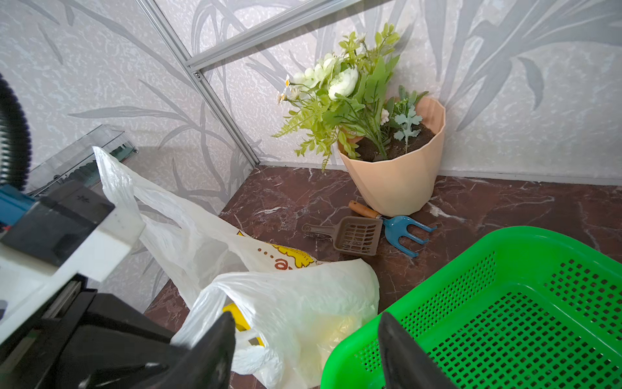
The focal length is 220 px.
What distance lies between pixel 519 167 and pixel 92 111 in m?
1.011

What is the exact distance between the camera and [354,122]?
0.396 metres

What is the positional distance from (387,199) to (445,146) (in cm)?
20.2

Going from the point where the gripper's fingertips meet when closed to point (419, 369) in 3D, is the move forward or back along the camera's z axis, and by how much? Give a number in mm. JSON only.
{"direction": "back", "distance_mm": 32}

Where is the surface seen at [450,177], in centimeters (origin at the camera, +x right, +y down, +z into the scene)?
(34.2, -4.1, 50.8)

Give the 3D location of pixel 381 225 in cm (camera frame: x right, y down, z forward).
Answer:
(16.9, 6.1, 47.6)

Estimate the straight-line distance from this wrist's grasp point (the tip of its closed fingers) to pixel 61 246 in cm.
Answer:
12.5

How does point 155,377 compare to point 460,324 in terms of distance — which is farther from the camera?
point 460,324

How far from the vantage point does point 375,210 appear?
50.7cm

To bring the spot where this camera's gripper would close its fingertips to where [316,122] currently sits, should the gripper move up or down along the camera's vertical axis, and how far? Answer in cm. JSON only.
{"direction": "up", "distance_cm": 16.6}

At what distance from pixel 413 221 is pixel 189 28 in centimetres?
76.1

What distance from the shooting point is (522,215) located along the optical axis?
400mm

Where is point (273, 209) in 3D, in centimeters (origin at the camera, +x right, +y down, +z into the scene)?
(-9.6, 4.0, 69.5)

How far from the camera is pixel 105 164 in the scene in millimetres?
230

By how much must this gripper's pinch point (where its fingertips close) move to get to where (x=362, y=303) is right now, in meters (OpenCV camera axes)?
(0.083, 0.094, 0.219)

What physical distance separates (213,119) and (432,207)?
75.6cm

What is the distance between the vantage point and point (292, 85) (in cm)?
35.3

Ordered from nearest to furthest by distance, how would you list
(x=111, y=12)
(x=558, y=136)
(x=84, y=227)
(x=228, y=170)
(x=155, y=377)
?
(x=84, y=227) < (x=155, y=377) < (x=558, y=136) < (x=111, y=12) < (x=228, y=170)

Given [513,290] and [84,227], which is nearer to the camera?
[84,227]

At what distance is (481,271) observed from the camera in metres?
0.318

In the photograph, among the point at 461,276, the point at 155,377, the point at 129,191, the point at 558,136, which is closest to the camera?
the point at 155,377

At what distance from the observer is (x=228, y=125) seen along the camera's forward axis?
2.736 ft

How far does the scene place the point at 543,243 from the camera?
28.5cm

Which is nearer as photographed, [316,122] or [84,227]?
[84,227]

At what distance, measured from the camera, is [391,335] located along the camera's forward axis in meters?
0.079

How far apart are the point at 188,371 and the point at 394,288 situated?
0.419m

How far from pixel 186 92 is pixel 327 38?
0.511 m
